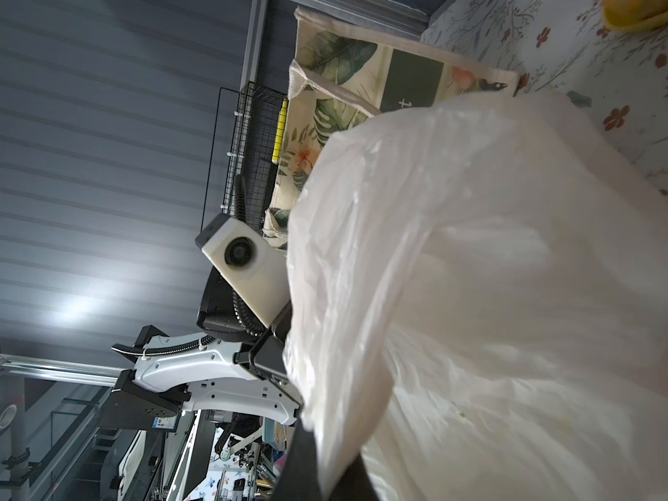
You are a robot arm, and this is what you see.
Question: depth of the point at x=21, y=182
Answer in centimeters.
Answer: about 63.7 cm

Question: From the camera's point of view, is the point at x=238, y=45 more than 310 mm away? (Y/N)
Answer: Y

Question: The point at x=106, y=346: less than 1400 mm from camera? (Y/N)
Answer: Y

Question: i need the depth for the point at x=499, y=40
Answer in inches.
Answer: about 14.4 in

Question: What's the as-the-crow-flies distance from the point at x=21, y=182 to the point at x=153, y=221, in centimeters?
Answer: about 29.5 cm

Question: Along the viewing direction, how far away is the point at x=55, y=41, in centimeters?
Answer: about 57.7 cm

